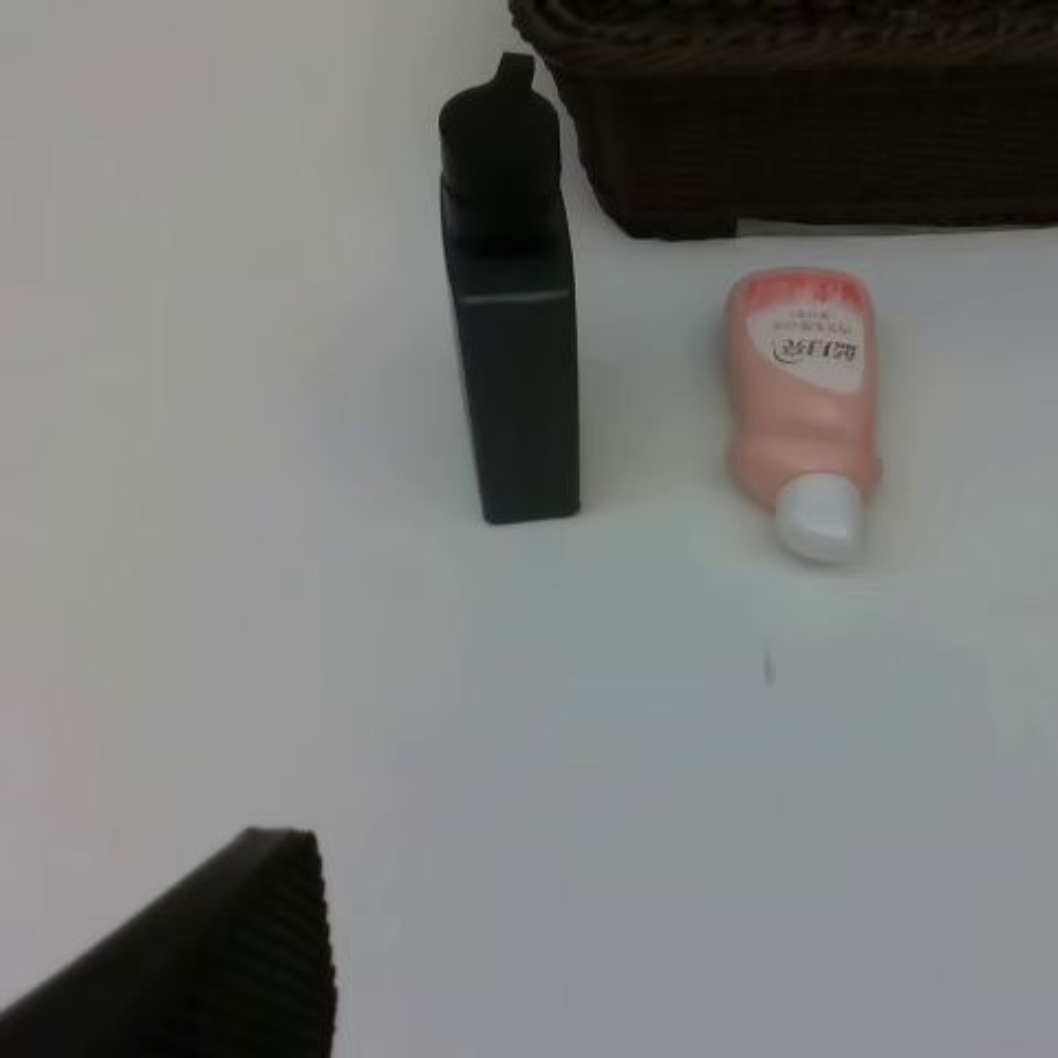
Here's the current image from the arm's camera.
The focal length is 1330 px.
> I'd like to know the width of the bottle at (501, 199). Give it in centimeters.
3.3 cm
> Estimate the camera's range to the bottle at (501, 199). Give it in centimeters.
36.0 cm
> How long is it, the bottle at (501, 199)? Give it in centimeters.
14.0 cm
